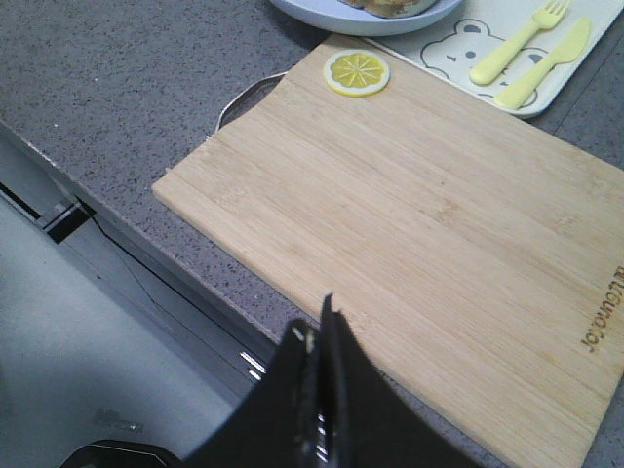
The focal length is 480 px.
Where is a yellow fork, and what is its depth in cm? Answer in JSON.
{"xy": [549, 15], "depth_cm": 48.3}
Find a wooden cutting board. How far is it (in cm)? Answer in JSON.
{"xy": [460, 231], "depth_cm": 34.3}
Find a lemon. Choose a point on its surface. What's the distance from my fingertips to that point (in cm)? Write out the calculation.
Where the fingertips would meet: at (321, 354), depth: about 11.7 cm
Lemon: at (354, 72), depth: about 42.4 cm
Forward = object depth - fingertip depth = 42.4 - 11.7 = 30.7 cm
Right of the fingertips: about 3.7 cm
Down from the fingertips: about -16.4 cm
Distance = sqrt(forward^2 + right^2 + down^2) = sqrt(30.7^2 + 3.7^2 + (-16.4)^2) = 35.0 cm
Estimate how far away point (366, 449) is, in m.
0.064
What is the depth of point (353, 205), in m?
0.355
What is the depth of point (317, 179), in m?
0.366
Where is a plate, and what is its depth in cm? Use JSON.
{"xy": [317, 17], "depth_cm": 42.4}
